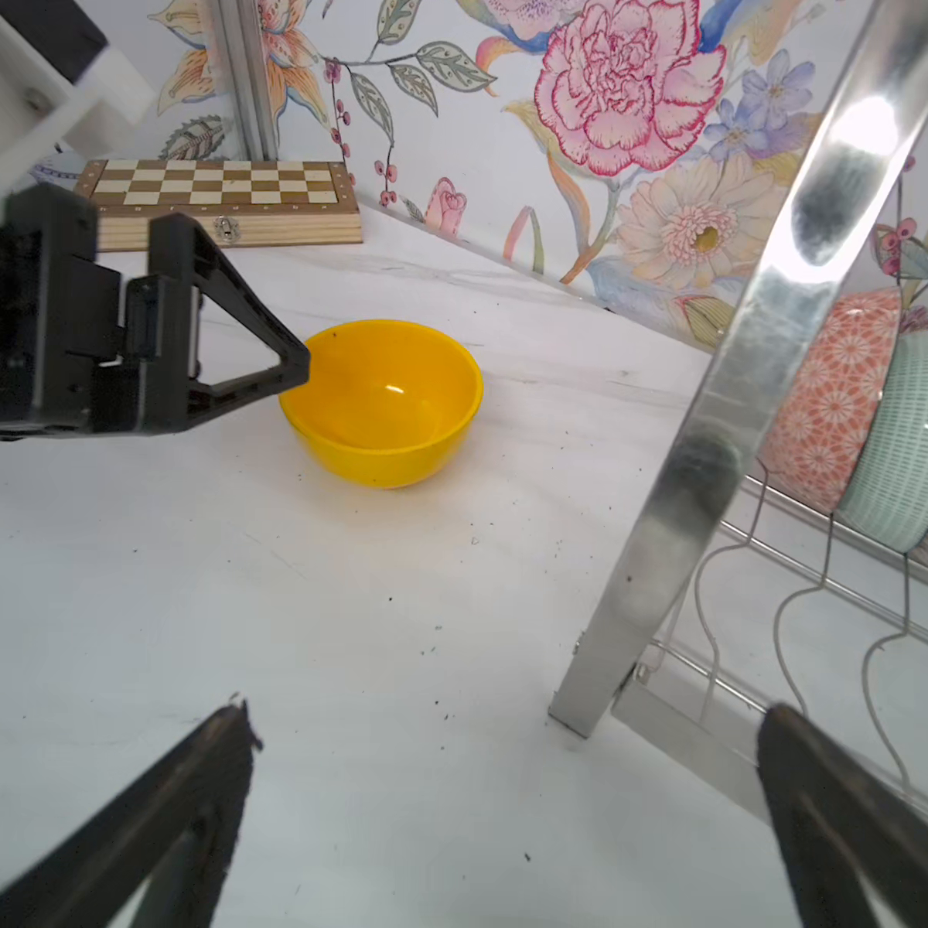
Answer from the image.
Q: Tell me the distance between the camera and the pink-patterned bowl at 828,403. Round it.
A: 24 cm
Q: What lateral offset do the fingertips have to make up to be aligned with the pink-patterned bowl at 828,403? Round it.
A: 16 cm to the right
